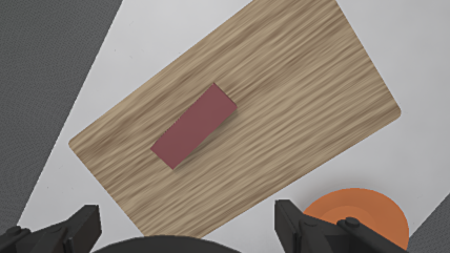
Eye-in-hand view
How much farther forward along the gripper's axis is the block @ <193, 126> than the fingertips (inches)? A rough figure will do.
9 inches
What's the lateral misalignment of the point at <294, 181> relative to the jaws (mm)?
Right 144 millimetres
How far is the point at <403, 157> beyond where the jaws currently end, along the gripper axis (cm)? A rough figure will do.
24 centimetres
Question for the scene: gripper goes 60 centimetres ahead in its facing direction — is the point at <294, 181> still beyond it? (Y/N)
N
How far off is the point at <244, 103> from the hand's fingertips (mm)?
261 millimetres
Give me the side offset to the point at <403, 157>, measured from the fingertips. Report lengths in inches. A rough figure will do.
Right 12 inches
